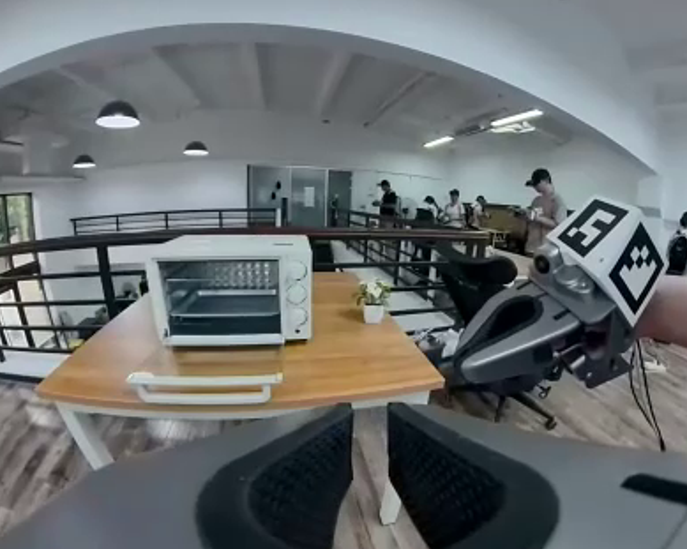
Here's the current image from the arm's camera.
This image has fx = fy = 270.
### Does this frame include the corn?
nope

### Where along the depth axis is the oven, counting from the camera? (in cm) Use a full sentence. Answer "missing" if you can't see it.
The oven is at a depth of 89.5 cm.

